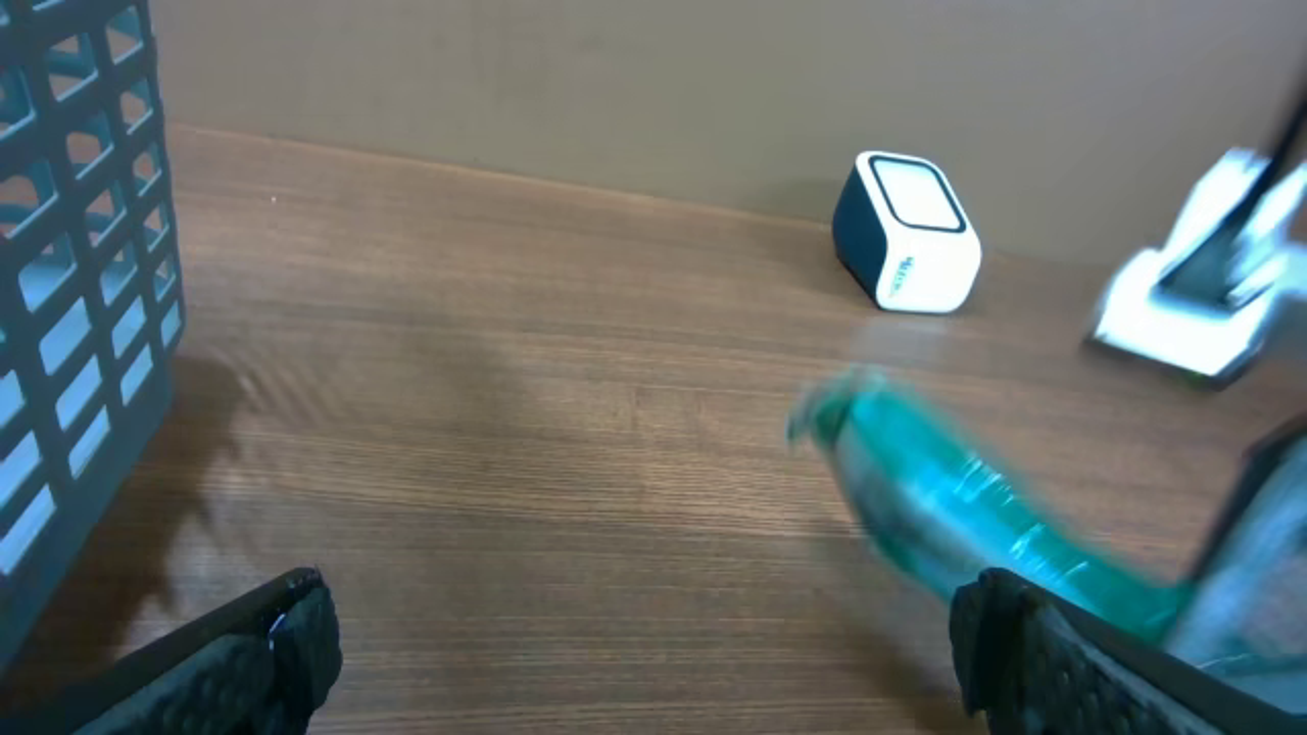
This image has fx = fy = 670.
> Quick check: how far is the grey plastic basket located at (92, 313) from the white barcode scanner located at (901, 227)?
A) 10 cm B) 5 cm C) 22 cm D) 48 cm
D
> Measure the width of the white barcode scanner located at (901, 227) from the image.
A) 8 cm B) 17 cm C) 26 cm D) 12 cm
D
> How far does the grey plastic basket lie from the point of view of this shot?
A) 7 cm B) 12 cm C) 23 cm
C
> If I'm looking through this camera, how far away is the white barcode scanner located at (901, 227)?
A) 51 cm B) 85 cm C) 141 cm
A
